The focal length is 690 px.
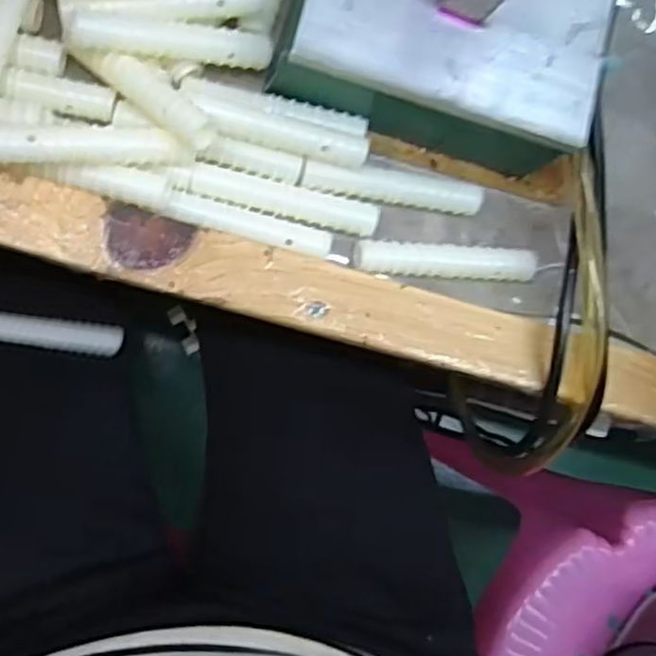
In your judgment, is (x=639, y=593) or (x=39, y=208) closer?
(x=39, y=208)

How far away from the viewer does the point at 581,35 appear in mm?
282

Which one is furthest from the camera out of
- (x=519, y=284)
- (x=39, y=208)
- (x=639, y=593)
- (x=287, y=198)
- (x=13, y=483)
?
(x=639, y=593)

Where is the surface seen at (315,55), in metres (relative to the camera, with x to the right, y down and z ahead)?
(-0.005, -0.103, 0.256)

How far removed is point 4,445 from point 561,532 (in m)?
0.439

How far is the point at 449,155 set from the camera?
322 mm

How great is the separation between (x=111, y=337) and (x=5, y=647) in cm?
17.6

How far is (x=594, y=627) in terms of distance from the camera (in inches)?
22.71

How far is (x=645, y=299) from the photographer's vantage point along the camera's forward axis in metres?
0.334

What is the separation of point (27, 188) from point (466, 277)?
185 mm

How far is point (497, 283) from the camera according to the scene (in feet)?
1.048

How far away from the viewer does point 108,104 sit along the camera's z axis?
270 mm

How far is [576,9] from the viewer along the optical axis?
0.928ft

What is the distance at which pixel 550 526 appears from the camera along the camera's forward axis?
60.8cm

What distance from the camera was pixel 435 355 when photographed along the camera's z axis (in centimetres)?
28.8

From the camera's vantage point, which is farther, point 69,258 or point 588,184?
point 588,184

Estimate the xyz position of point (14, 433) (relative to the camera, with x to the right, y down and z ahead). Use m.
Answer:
(-0.191, 0.064, 0.414)

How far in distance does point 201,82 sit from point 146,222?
6.5 cm

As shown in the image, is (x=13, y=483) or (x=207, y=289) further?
(x=13, y=483)

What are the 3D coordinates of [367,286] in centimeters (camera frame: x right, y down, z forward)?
(1.6, -1.7, 28.4)

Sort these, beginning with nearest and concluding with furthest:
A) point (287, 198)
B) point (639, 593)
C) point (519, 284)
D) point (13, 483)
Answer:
point (287, 198)
point (519, 284)
point (13, 483)
point (639, 593)

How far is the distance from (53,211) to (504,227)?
19.7 centimetres

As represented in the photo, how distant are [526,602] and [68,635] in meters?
0.356
